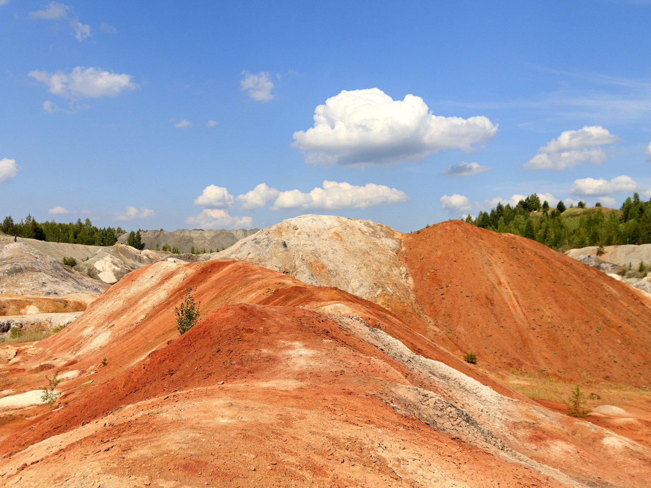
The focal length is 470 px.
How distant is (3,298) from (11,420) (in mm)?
40343

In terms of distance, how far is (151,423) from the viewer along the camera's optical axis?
885 centimetres

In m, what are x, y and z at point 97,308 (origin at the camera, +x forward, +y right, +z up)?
(33.64, -17.15, -4.89)

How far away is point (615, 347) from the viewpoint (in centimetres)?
3652

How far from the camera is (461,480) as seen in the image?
8972mm

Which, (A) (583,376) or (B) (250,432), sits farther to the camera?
(A) (583,376)

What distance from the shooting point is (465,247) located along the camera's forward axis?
45.9 meters

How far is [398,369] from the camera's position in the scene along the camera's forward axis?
15.8 metres

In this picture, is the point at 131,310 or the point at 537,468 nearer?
the point at 537,468

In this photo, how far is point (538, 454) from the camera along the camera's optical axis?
1463 cm

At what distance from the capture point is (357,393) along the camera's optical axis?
12.2 metres

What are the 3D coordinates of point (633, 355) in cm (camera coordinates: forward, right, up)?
(3621, 2264, -833)

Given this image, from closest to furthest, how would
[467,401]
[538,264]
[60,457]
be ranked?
1. [60,457]
2. [467,401]
3. [538,264]

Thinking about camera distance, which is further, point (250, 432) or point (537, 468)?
point (537, 468)

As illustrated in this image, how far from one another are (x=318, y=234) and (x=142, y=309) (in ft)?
78.8

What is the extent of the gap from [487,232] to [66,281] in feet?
186

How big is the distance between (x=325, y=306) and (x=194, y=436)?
45.8 feet

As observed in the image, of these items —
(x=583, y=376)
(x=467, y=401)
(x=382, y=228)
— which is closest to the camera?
(x=467, y=401)

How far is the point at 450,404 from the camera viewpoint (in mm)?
13408

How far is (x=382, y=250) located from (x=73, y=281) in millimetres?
47206

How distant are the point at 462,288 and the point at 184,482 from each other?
3810 cm

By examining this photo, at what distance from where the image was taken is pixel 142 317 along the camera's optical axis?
2840cm

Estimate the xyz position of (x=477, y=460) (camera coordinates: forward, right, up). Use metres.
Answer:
(10.24, 3.25, -4.70)
